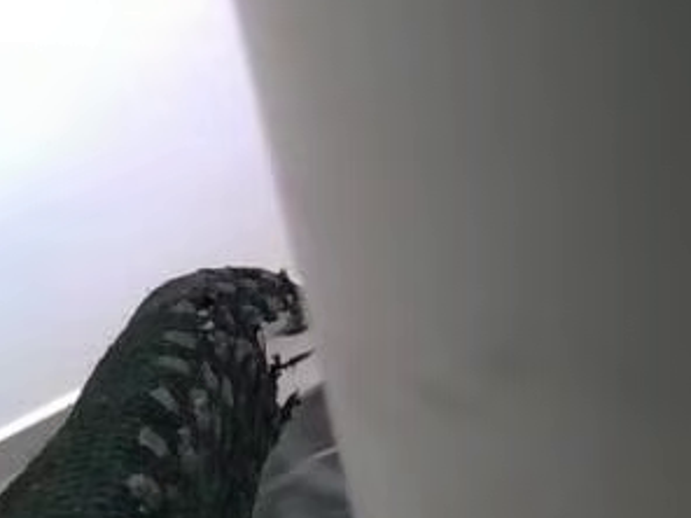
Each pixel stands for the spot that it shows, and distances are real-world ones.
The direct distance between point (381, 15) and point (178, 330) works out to 0.044 m.
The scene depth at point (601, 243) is 0.050 m.
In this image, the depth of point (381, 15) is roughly 0.046 m.
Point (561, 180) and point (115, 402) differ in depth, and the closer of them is point (561, 180).
